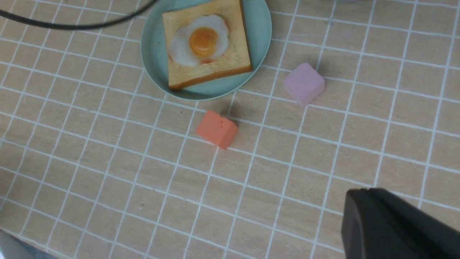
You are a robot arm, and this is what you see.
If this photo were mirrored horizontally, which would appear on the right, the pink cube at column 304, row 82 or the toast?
the toast
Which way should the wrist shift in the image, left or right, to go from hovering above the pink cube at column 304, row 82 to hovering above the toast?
left
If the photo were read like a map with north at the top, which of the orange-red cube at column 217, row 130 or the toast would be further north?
the toast
